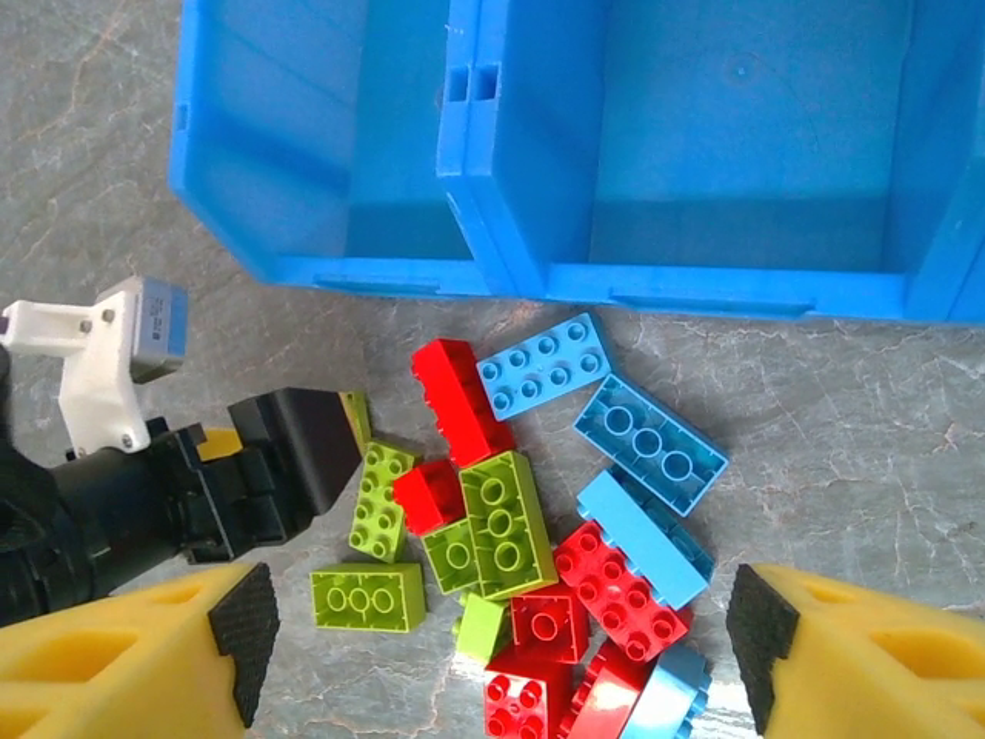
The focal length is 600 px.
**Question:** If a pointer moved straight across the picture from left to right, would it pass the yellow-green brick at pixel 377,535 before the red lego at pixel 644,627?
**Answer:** yes

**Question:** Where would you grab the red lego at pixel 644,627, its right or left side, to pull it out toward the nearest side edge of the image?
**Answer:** right

